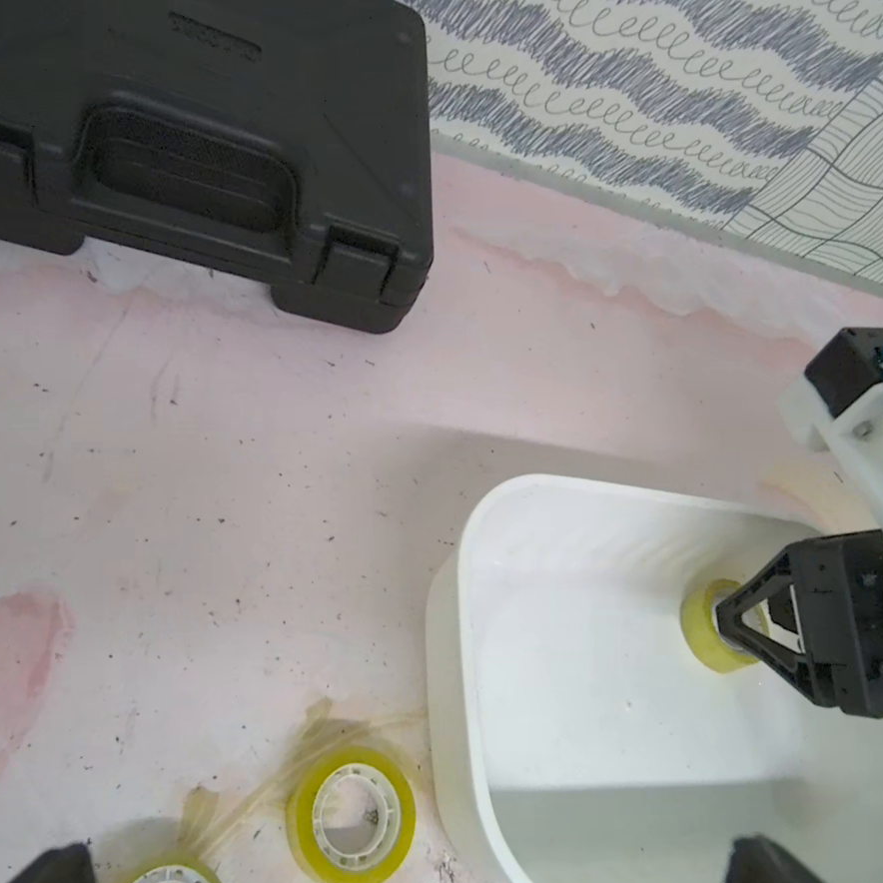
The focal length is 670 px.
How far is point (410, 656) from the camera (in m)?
0.310
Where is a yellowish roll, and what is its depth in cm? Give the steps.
Location: (366, 766)
Edge pixels: (287, 818), (415, 818)
Apparent size = 415 − 287 = 128 px
Physical size ≈ 5.0 cm
Distance = focal length × physical size / apparent size = 670 × 5.0 / 128 = 26.2 cm
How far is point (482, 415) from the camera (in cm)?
38.0
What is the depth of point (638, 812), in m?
0.319
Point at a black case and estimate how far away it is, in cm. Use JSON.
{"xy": [139, 84], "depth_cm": 29.5}
